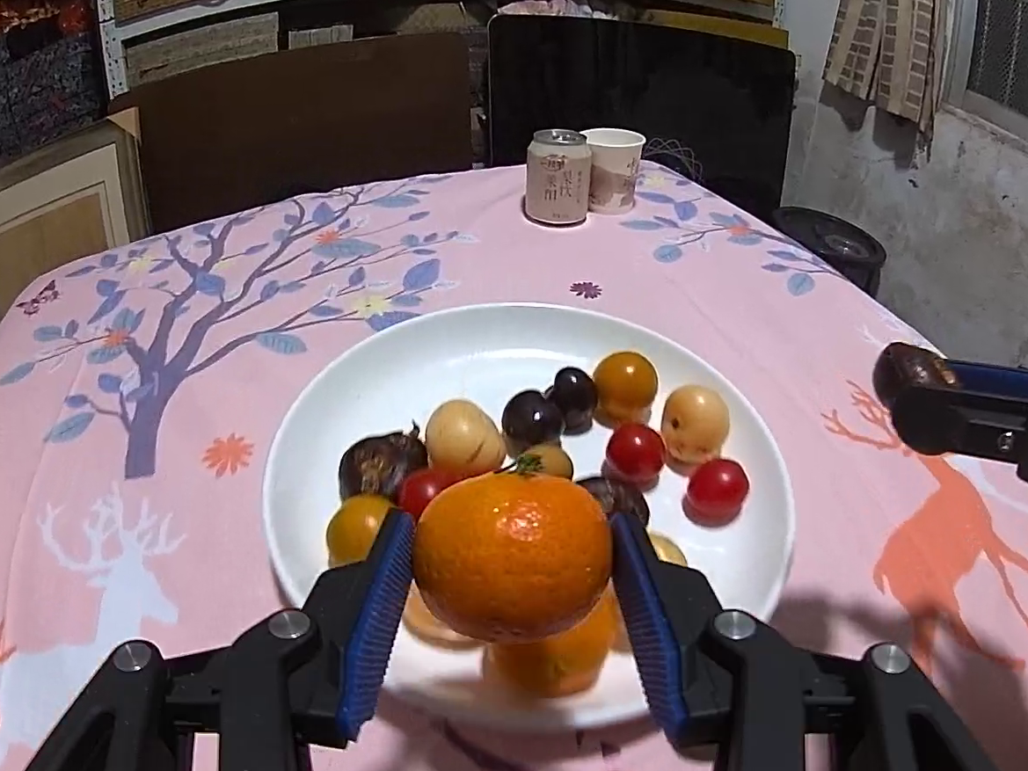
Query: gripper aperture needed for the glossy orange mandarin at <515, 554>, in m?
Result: 0.043 m.
